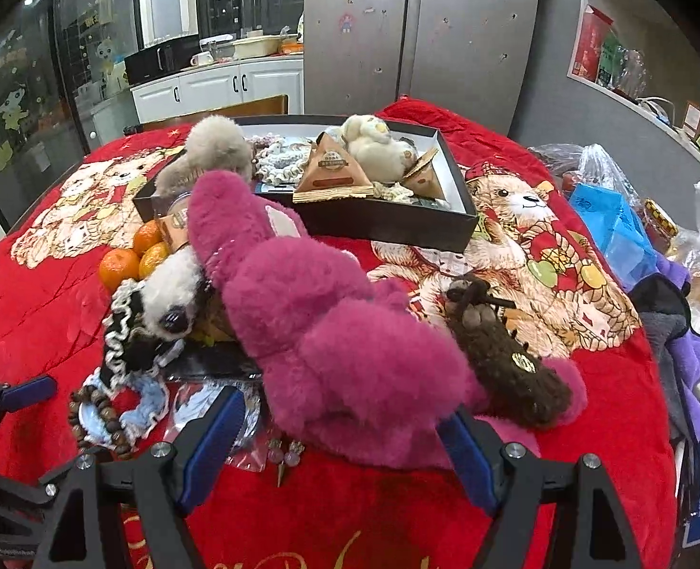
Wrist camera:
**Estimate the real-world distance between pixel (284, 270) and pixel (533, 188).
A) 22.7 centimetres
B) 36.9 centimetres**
B

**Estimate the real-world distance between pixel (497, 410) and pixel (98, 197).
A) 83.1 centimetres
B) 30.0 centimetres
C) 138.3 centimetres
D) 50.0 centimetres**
D

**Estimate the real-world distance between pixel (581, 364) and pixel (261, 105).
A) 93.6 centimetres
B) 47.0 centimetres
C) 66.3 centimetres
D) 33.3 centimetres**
C

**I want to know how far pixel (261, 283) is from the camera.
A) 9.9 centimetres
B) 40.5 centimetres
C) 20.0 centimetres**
A

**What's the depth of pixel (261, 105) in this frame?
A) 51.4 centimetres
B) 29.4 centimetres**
A

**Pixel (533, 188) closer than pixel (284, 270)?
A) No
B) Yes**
A

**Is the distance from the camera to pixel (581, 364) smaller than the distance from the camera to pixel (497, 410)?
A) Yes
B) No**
B

